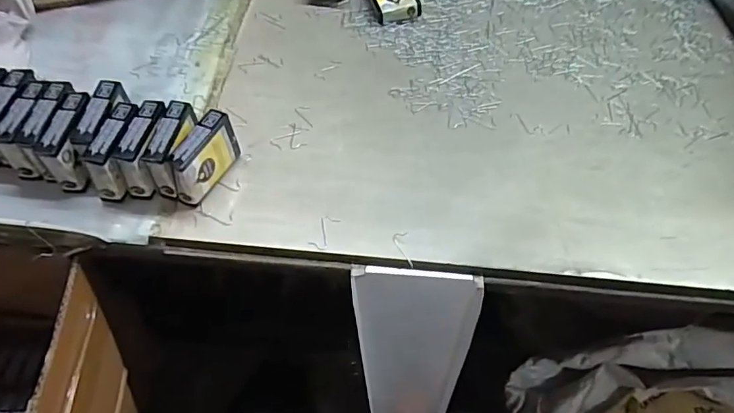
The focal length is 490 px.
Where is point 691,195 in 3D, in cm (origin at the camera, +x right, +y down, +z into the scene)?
(33.1, -1.1, 49.1)

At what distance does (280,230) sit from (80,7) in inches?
16.55

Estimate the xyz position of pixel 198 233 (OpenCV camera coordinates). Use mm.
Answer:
(-151, 24, 444)

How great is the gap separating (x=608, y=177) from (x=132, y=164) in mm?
453

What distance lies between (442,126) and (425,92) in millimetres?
51

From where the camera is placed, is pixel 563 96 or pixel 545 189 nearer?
pixel 545 189

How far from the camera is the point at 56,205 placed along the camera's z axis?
449 millimetres

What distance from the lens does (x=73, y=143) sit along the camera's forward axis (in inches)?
16.63

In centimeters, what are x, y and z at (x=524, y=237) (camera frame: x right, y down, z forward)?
(14.9, 2.9, 45.9)

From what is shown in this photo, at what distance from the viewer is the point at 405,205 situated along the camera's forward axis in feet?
1.556

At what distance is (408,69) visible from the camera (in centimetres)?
57.6

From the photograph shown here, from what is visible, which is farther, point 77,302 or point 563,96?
point 563,96

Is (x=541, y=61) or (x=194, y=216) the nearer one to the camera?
(x=194, y=216)

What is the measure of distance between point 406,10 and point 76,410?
0.550 m

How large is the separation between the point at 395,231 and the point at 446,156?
11.0 cm

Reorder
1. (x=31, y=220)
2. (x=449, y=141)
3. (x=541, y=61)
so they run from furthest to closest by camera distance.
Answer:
(x=541, y=61) → (x=449, y=141) → (x=31, y=220)

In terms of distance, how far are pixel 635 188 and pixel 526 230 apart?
133 mm

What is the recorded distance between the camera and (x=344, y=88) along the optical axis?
21.89 inches

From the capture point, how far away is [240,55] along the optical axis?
585 mm

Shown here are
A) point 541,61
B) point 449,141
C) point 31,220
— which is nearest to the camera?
point 31,220

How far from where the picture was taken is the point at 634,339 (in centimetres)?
68.5

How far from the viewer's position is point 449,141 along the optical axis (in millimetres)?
521

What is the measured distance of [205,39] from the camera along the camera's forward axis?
594mm
